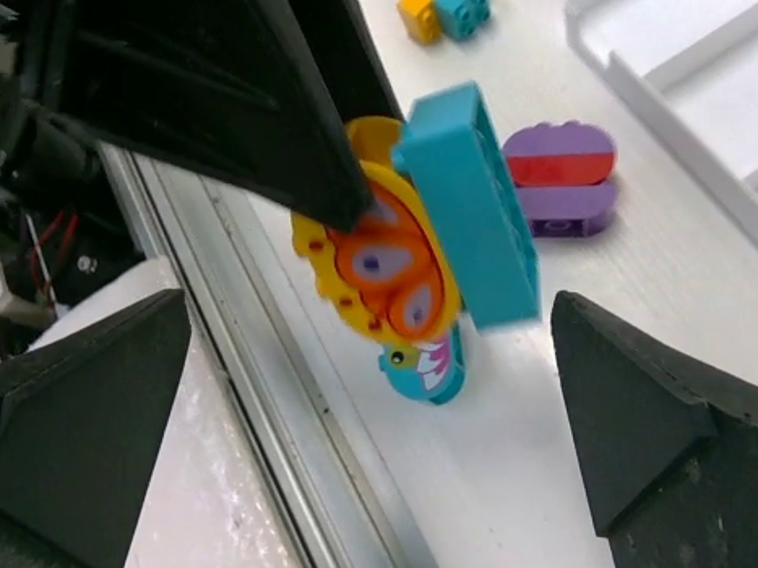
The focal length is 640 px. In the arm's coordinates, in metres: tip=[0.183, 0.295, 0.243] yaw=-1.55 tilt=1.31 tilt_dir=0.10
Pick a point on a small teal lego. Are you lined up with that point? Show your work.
Small teal lego: pixel (448, 151)
Spot straight below the gripper: (419, 352)
Gap right in the image ≈ 0.022 m
Gap up in the image ≈ 0.037 m
Image right, in the arm's axes = (cos(yaw), sin(yaw)) = (cos(-1.55), sin(-1.55)) = (0.021, -1.000)
Image up, in the arm's axes = (-sin(yaw), cos(yaw)) = (1.000, 0.021)
Move = gap right * image right + gap up * image up = 0.022 * (0.021, -1.000) + 0.037 * (1.000, 0.021) = (0.037, -0.021) m
New position = tip + move = (0.183, 0.295) + (0.037, -0.021) = (0.220, 0.274) m
Distance to move = sqrt(0.037^2 + (-0.021)^2) = 0.043 m
Lined up (within 0.02 m)? 0.043 >= 0.02, so no
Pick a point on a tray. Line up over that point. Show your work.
Tray: pixel (740, 25)
Spot straight below the gripper: (419, 352)
Gap right in the image ≈ 0.159 m
Gap up in the image ≈ 0.219 m
Image right, in the arm's axes = (cos(yaw), sin(yaw)) = (cos(-1.55), sin(-1.55)) = (0.021, -1.000)
Image up, in the arm's axes = (-sin(yaw), cos(yaw)) = (1.000, 0.021)
Move = gap right * image right + gap up * image up = 0.159 * (0.021, -1.000) + 0.219 * (1.000, 0.021) = (0.222, -0.154) m
New position = tip + move = (0.183, 0.295) + (0.222, -0.154) = (0.405, 0.141) m
Distance to move = sqrt(0.222^2 + (-0.154)^2) = 0.270 m
Lined up to begin with (within 0.02 m)? 0.270 >= 0.02, so no
